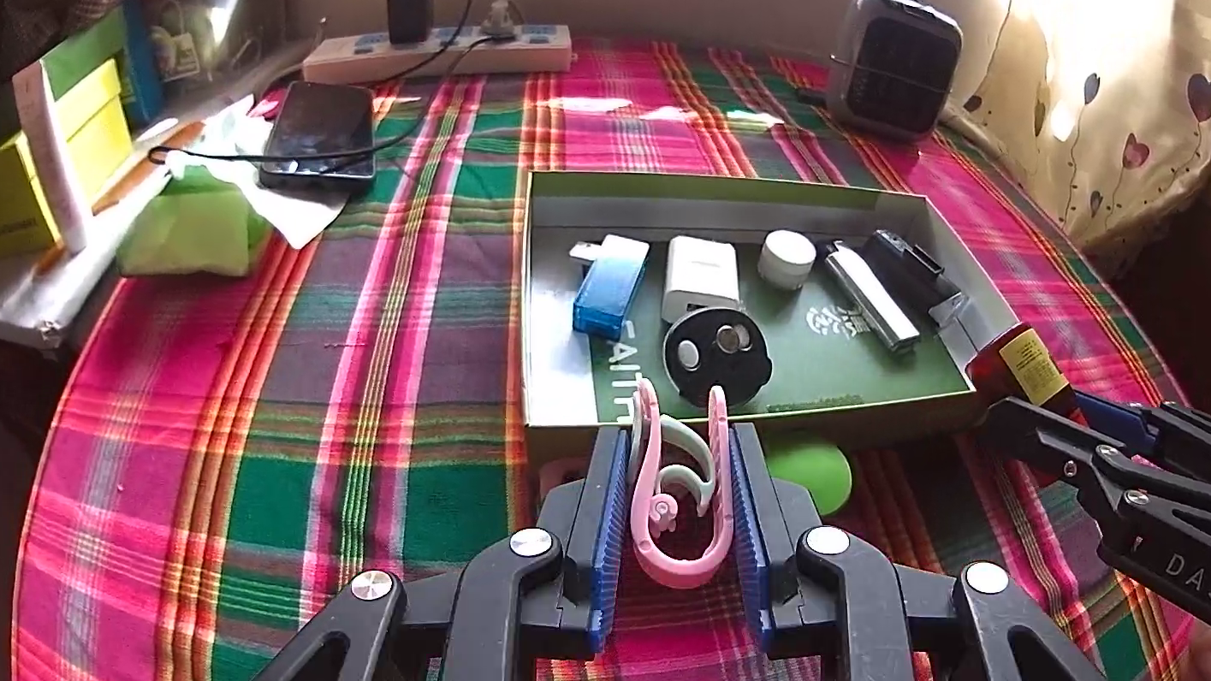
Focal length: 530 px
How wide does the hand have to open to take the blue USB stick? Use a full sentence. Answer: A gripper closing on the blue USB stick needs an opening of about 0.022 metres.
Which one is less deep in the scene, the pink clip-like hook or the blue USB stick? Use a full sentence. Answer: Looking at the pink clip-like hook and the blue USB stick, the camera sits closer to the pink clip-like hook.
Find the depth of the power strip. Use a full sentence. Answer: The photo places the power strip at a depth of 0.365 metres.
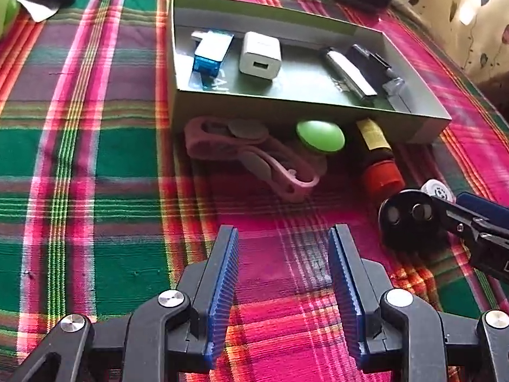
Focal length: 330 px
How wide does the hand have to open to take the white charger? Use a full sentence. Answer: A gripper closing on the white charger needs an opening of about 0.032 metres.
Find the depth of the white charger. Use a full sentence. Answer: The photo places the white charger at a depth of 0.265 metres.
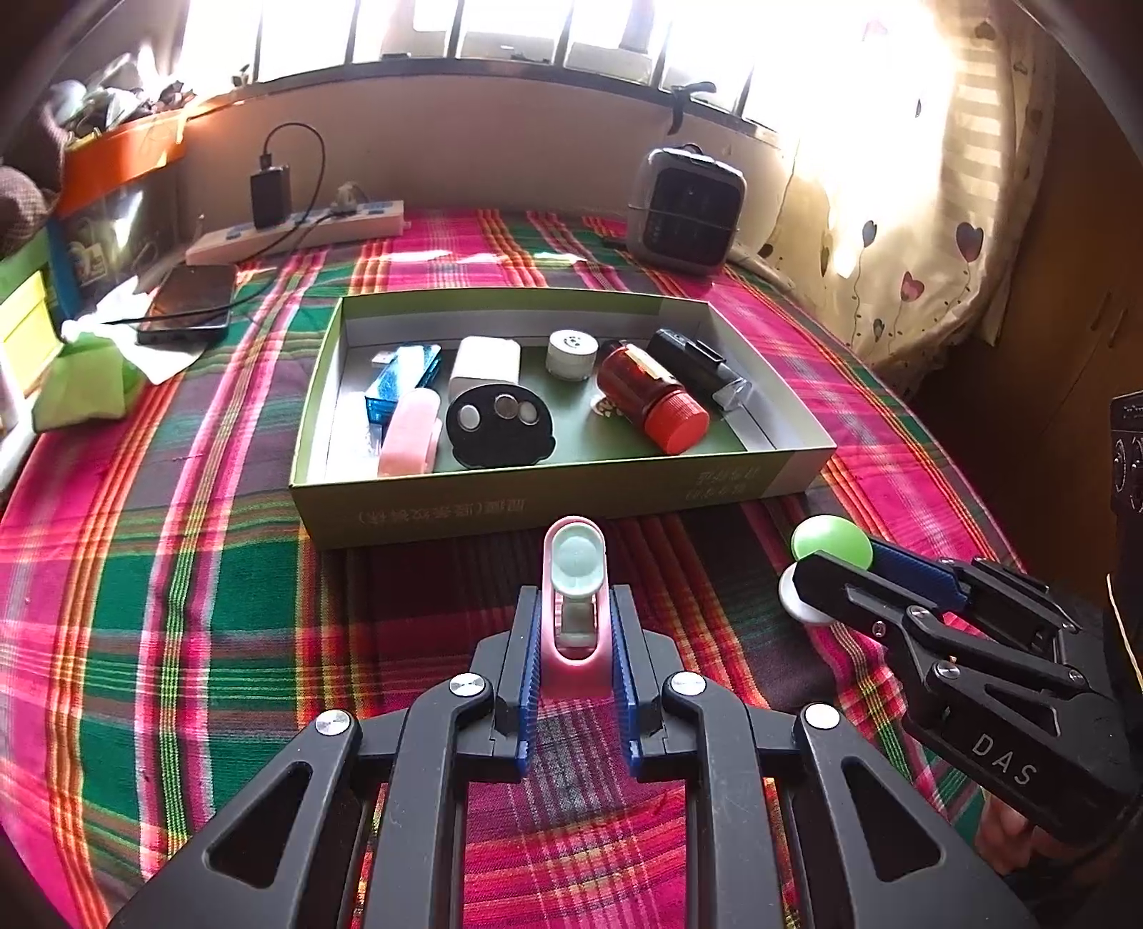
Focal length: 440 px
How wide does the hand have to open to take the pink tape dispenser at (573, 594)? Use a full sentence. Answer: A gripper closing on the pink tape dispenser at (573, 594) needs an opening of about 0.017 metres.
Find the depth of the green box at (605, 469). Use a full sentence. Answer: The photo places the green box at (605, 469) at a depth of 0.153 metres.
